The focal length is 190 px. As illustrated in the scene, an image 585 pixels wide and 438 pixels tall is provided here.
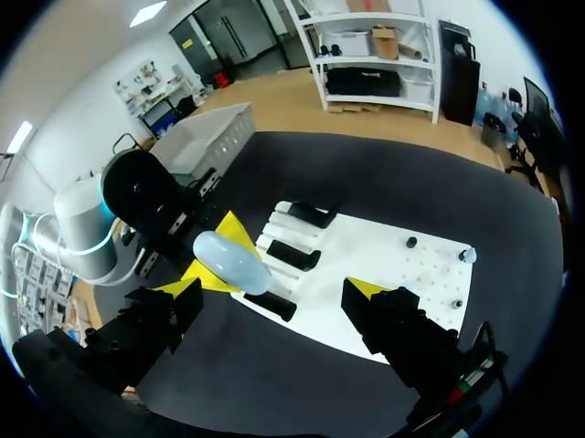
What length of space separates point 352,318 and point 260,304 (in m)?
0.135

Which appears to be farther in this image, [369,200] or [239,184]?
[239,184]

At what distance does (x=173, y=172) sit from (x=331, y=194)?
0.313 metres

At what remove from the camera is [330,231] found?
243 millimetres

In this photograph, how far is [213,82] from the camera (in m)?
3.487

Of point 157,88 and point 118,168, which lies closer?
point 118,168

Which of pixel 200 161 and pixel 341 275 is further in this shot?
pixel 200 161

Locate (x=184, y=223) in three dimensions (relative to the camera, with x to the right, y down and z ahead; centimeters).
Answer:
(-9.5, 1.0, 17.5)

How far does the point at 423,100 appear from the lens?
1.140 metres

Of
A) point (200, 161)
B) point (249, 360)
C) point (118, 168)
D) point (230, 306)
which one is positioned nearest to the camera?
point (118, 168)

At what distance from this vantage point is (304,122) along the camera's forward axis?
5.643 feet

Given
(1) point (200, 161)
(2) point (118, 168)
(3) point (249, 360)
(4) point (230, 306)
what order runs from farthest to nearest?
1. (1) point (200, 161)
2. (4) point (230, 306)
3. (3) point (249, 360)
4. (2) point (118, 168)

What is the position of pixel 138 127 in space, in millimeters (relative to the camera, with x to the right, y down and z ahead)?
(-2640, -1610, 2635)

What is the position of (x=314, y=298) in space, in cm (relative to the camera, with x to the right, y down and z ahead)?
(4.0, 9.7, 20.3)

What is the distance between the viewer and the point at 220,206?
346 millimetres

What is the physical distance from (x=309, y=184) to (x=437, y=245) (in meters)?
0.212

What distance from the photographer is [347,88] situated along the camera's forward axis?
58.51 inches

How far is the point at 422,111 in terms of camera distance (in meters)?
1.299

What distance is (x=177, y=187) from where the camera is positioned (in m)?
0.178

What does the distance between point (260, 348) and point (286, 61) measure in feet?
12.613

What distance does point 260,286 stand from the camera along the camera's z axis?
114 mm

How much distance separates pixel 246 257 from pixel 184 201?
0.108 metres

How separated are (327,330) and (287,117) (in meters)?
2.057
